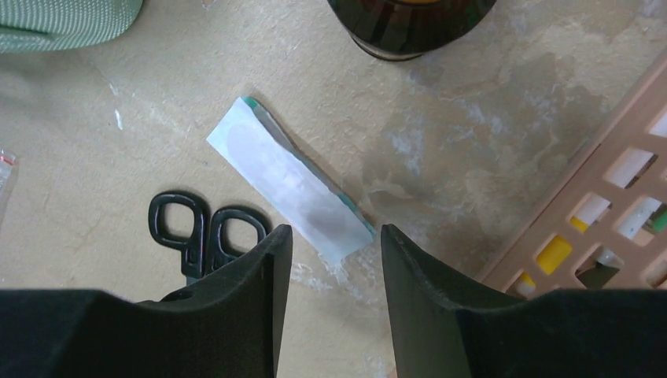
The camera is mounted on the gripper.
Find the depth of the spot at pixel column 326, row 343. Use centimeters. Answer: 19.7 centimeters
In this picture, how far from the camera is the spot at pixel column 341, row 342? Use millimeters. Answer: 195 millimeters
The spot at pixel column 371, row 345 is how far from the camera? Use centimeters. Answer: 19.4 centimeters
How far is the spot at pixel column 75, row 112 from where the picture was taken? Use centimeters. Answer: 16.3 centimeters
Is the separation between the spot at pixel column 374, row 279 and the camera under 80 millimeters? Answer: no
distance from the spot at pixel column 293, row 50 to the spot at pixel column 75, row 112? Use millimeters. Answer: 112 millimeters
